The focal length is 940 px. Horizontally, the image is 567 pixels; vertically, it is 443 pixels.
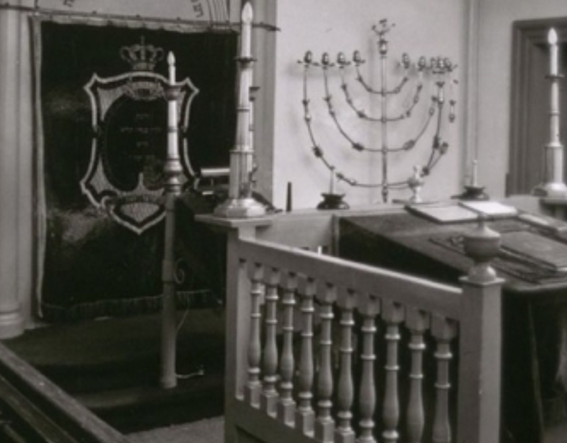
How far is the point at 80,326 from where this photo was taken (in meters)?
5.41

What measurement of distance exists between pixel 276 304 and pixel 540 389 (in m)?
0.91

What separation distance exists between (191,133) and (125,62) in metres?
0.63

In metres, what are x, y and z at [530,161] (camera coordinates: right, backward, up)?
(1.91, -7.30, 0.47)

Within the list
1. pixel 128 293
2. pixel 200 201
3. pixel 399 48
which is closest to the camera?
pixel 200 201

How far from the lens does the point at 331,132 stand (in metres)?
6.90

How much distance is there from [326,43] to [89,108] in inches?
79.5

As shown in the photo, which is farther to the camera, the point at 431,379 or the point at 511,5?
the point at 511,5

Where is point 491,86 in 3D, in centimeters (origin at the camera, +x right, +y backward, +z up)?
(165, -745, 108)

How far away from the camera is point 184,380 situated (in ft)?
15.2

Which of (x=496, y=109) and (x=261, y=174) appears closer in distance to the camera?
(x=261, y=174)

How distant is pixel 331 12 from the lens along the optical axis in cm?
679

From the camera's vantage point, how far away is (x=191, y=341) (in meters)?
5.05

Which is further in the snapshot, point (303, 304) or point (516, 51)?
point (516, 51)

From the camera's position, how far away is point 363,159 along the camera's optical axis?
7.09 metres

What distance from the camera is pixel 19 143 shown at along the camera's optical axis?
208 inches

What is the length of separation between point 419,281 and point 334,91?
438 cm

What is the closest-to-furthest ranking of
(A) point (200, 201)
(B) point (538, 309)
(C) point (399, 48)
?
(B) point (538, 309)
(A) point (200, 201)
(C) point (399, 48)

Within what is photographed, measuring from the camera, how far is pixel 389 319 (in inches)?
106

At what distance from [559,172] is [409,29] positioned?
134 inches

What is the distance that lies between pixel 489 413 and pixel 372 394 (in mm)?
364

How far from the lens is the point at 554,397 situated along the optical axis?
279 cm

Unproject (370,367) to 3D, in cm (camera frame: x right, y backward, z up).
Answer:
(25, -276, -42)
